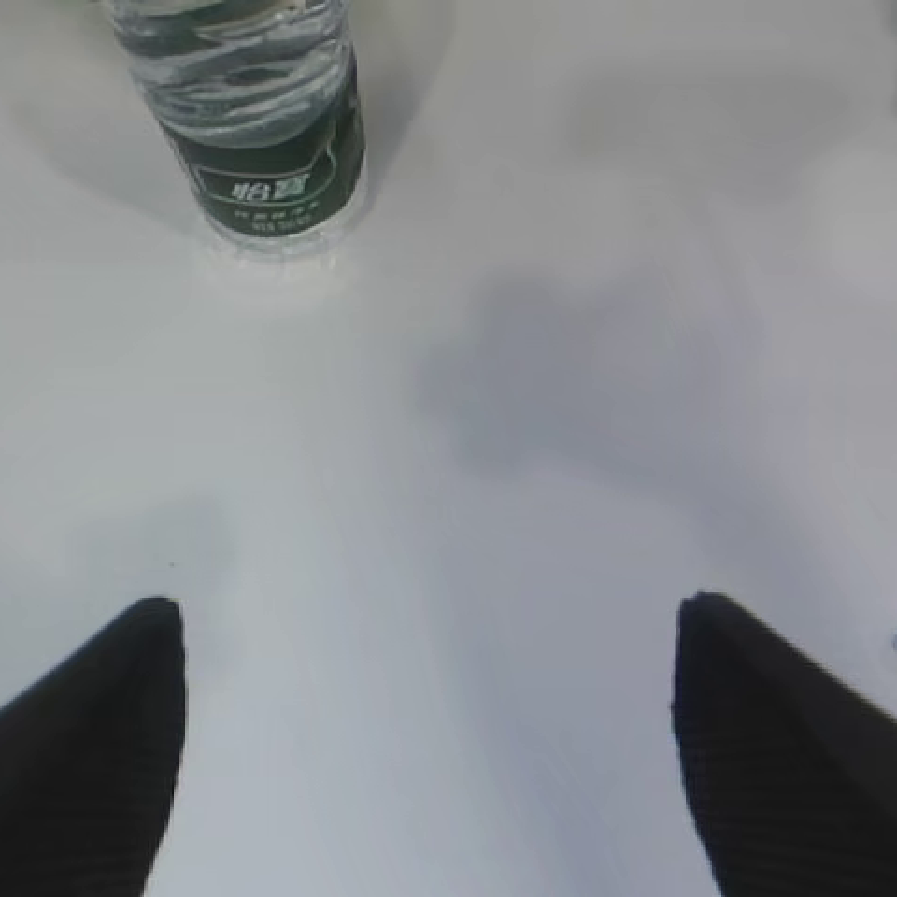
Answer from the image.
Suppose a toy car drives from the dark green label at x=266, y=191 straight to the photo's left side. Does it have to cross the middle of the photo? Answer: no
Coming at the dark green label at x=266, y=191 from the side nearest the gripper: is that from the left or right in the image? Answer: right
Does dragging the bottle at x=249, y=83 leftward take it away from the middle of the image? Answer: yes
